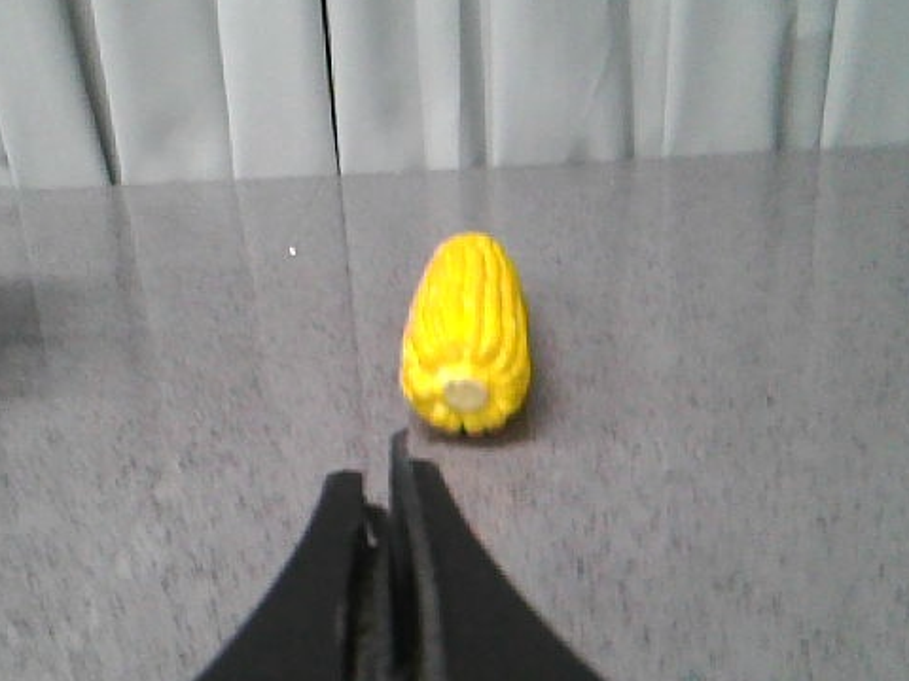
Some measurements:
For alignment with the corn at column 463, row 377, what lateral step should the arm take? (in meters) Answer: 0.031 meters right
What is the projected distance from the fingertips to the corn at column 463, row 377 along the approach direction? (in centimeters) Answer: 21.4 centimeters
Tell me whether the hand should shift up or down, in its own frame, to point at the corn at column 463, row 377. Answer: down
